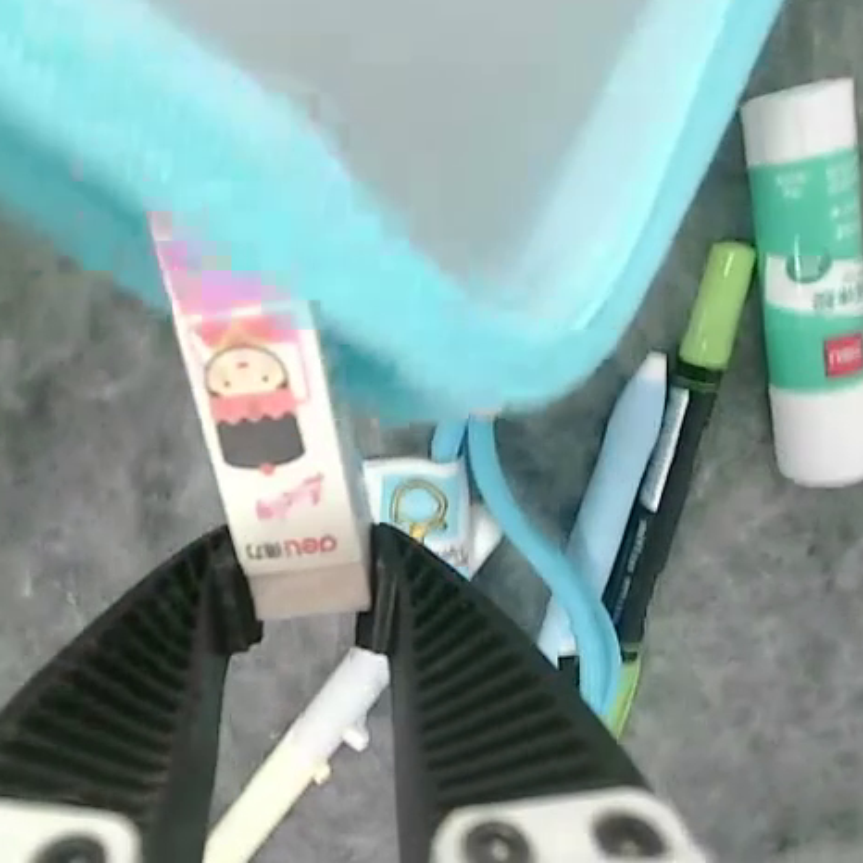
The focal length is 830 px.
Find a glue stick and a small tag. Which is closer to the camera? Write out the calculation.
Glue stick: pixel (812, 280), depth: about 16.8 cm
Small tag: pixel (415, 508), depth: about 18.8 cm
Comparison: 16.8 < 18.8
Answer: glue stick
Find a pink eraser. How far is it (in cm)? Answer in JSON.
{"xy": [262, 439], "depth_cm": 11.0}
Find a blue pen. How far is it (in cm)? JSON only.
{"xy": [608, 519], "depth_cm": 19.3}
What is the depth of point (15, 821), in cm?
7.3
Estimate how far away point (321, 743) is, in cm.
20.6
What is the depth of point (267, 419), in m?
0.108
